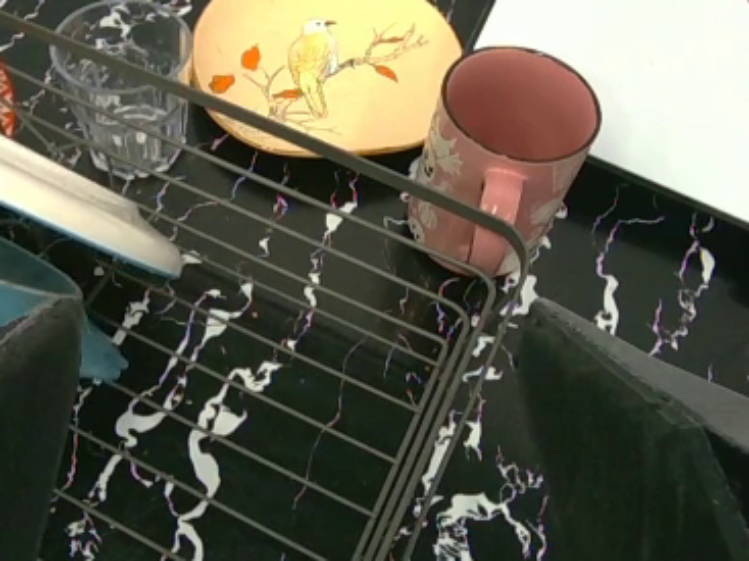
Placing a thin print of this photo face down on a lightbox and looking down through the paper, which side would the pink cup at pixel x=517, y=123 appear on: right or left?
A) left B) right
=> A) left
Would pulling the pink cup at pixel x=517, y=123 to the left bring it closer to the centre of the photo?
A) no B) yes
=> B) yes
